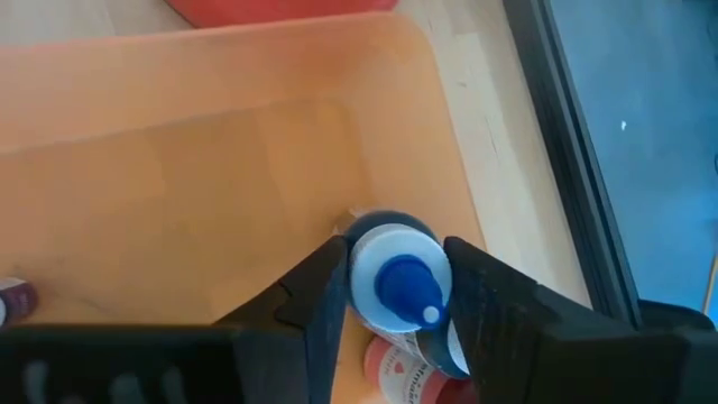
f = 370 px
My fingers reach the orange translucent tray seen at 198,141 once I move 87mm left, 22mm up and 77mm forward.
